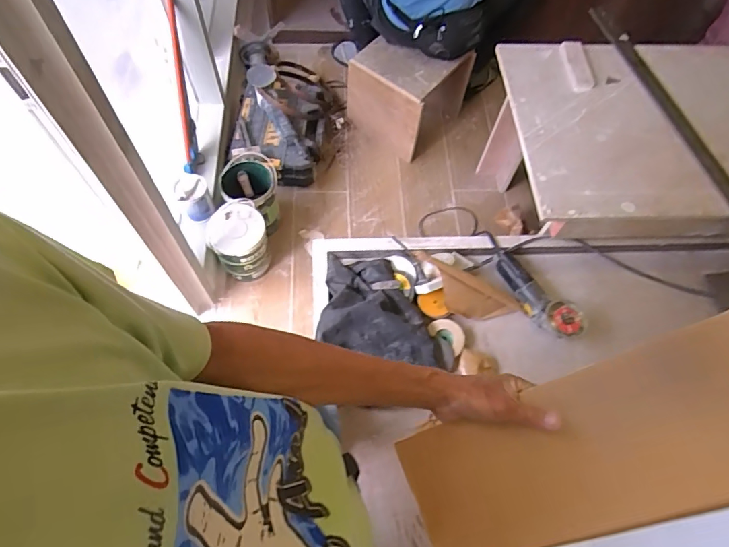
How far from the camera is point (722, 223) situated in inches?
48.71

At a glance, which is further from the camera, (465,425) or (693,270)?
(693,270)

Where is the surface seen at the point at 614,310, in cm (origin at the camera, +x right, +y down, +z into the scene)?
(67.6, 10.1, 126.6)

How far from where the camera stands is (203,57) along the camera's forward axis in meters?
1.61

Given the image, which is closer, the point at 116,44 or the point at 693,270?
the point at 116,44

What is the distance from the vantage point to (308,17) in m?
2.33

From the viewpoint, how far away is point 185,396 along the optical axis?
270 millimetres

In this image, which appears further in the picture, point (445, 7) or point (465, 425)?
point (445, 7)

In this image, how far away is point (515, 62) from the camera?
1.36 m

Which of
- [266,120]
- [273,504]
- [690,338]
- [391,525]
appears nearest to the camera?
[273,504]

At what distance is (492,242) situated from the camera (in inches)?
49.53

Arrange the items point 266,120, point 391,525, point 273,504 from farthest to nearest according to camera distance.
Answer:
point 266,120
point 391,525
point 273,504

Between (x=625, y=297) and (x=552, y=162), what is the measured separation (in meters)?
0.43

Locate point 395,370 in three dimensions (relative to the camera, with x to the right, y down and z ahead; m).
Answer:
(0.033, 0.102, 0.494)

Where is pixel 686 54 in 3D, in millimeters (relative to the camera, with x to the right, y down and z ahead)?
(1049, -713, 1522)

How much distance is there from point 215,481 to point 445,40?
170.3 centimetres

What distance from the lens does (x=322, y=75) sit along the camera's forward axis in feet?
7.03

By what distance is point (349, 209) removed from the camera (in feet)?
5.78

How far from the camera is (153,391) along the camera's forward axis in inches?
9.55

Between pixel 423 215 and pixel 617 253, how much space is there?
0.69 meters

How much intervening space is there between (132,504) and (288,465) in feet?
0.70

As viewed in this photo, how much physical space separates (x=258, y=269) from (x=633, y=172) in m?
1.14

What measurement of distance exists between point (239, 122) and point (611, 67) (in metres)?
1.26
